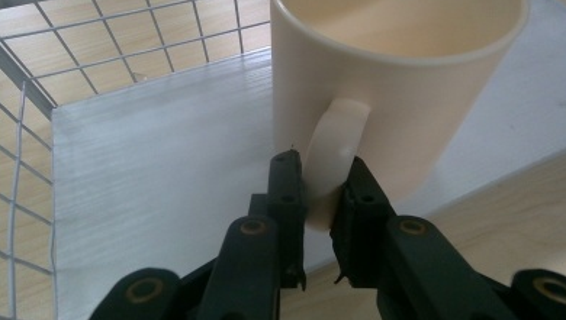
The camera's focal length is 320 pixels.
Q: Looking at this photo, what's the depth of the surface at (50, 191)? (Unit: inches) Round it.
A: 7
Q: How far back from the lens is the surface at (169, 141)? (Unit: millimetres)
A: 182
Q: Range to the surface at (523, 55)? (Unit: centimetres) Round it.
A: 23
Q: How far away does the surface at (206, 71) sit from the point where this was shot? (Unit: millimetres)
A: 216
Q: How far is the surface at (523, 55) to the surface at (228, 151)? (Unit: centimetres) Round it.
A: 22
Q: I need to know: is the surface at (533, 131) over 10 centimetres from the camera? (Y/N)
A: Y
